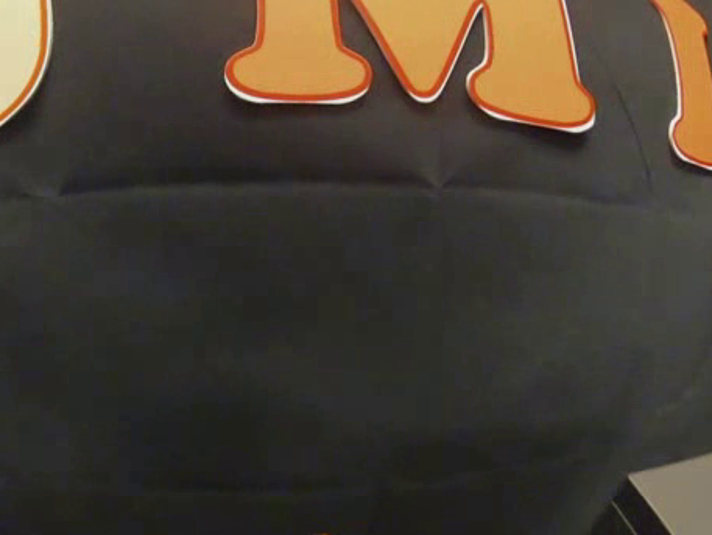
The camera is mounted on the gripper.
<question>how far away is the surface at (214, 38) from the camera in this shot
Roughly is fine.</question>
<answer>41cm</answer>
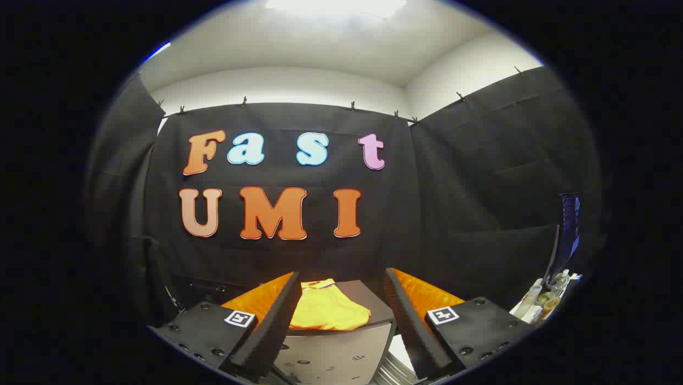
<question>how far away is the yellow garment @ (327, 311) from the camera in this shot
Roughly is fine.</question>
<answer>41cm</answer>
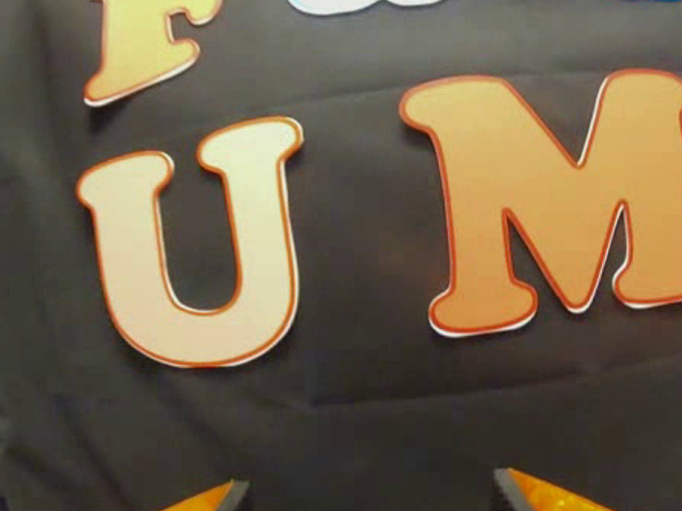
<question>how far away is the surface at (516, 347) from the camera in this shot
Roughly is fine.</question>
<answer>56cm</answer>
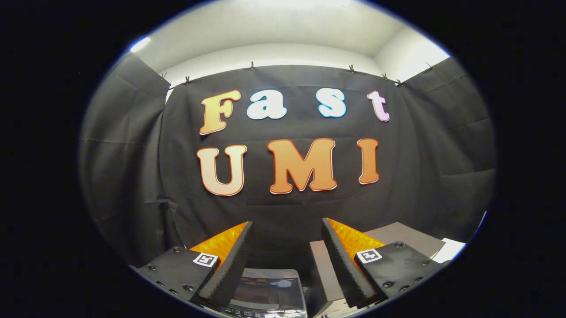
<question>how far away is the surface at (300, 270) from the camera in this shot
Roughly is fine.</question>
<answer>74cm</answer>
